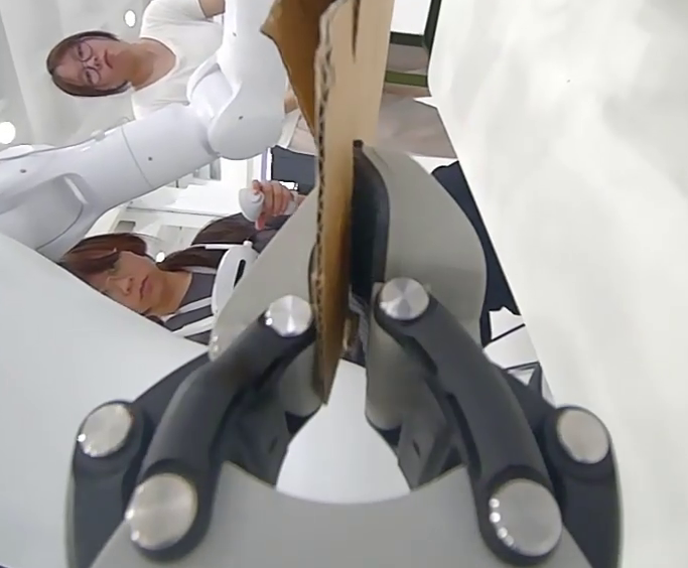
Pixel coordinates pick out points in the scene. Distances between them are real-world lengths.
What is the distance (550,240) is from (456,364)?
12.26 inches

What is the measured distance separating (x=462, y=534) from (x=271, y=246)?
6.5 centimetres

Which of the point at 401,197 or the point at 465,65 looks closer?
the point at 401,197

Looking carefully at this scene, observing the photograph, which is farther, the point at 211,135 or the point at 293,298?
the point at 211,135

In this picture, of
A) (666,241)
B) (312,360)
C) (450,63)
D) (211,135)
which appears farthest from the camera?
(450,63)

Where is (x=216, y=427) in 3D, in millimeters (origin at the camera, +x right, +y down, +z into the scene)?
(-18, 20, 73)

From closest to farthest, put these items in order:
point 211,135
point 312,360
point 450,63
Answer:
1. point 312,360
2. point 211,135
3. point 450,63

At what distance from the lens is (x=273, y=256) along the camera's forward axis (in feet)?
0.34

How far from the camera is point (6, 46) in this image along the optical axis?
4.47 metres

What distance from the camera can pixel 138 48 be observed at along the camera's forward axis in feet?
3.80

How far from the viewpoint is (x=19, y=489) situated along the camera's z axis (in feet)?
1.22

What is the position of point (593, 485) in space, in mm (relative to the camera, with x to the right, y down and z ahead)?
(34, 27, 68)

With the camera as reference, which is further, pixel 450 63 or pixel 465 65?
pixel 450 63

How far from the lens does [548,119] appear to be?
34.8 cm

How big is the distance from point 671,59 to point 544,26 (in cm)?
15.8

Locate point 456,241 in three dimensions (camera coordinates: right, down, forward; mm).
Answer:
(23, -9, 100)

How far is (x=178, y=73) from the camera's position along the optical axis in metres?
1.21

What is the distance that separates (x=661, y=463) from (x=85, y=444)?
0.876 feet

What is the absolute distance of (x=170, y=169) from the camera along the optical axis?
56.6 cm

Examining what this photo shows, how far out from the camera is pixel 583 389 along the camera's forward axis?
1.032ft

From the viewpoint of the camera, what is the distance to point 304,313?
88 millimetres

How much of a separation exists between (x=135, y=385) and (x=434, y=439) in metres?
0.40

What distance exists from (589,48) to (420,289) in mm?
293
